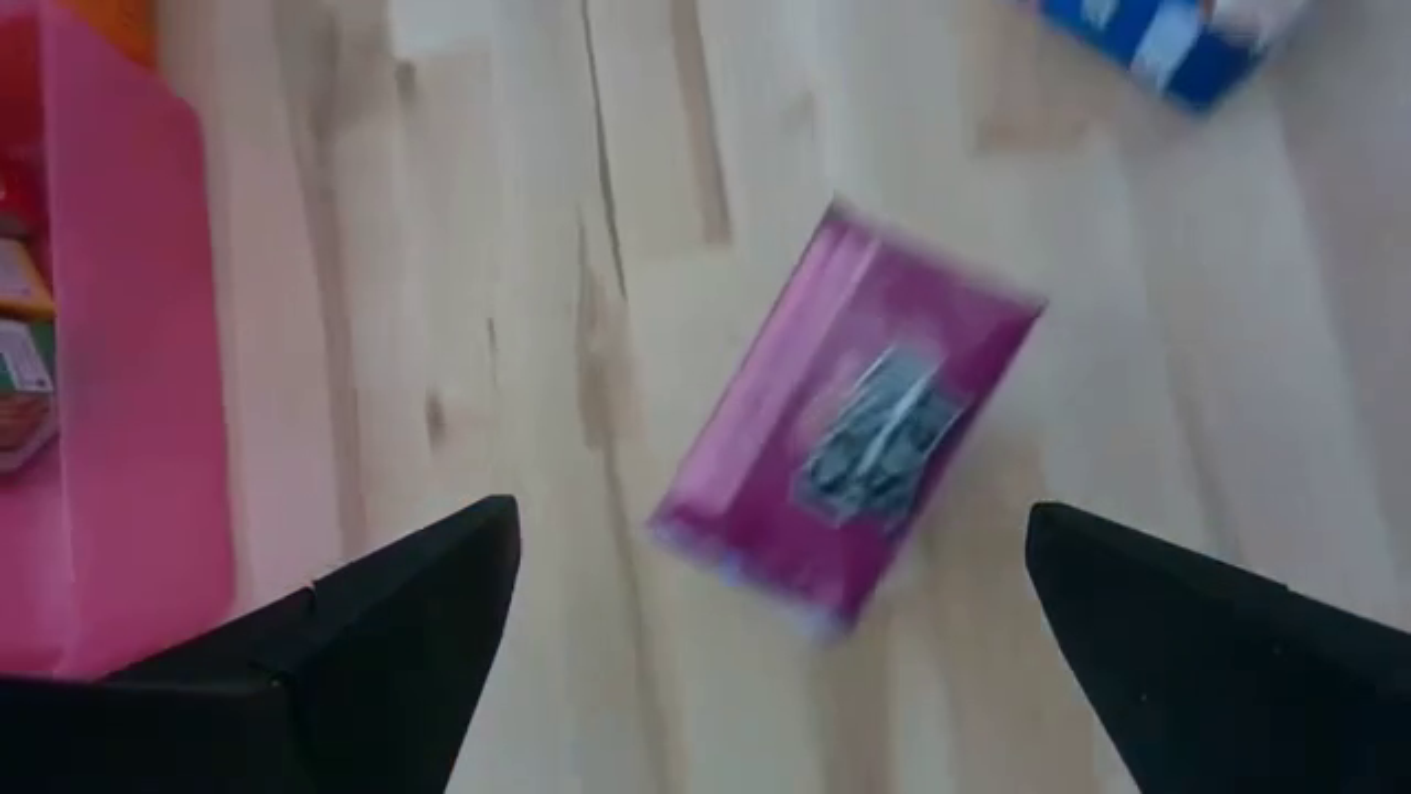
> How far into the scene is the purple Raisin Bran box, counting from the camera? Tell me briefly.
Close to 0.124 m.
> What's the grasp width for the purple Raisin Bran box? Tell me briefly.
It's about 0.040 m across.
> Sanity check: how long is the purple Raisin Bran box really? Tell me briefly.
Estimated 0.067 m.
